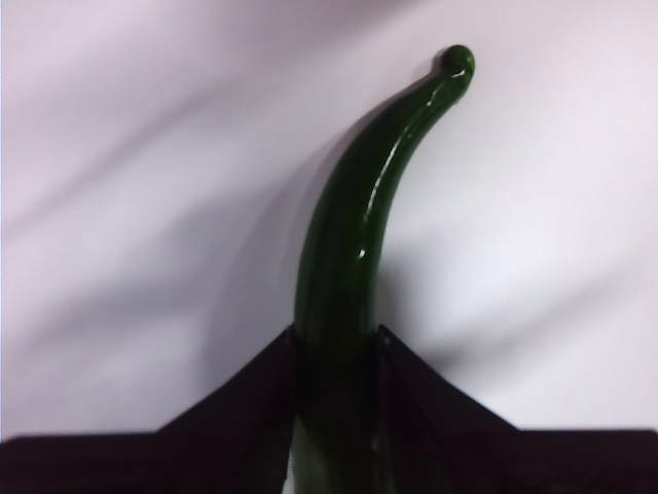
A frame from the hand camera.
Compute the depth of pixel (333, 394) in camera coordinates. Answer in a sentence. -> By my estimate, pixel (333, 394) is 4.7 inches from the camera.
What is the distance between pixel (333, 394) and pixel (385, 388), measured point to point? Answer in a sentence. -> Pixel (385, 388) lies at a distance from pixel (333, 394) of about 0.7 inches.
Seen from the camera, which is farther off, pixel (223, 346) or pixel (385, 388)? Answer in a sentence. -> Depth comparison of pixel (223, 346) and pixel (385, 388): the farther is pixel (223, 346).
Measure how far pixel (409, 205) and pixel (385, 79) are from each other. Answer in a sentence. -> The segment joining pixel (409, 205) and pixel (385, 79) has a length of 1.5 inches.
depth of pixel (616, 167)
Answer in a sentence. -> Relative to the camera, pixel (616, 167) sits at a depth of 5.9 inches.
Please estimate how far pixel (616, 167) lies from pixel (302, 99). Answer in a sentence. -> Pixel (302, 99) lies at a distance from pixel (616, 167) of about 4.0 inches.
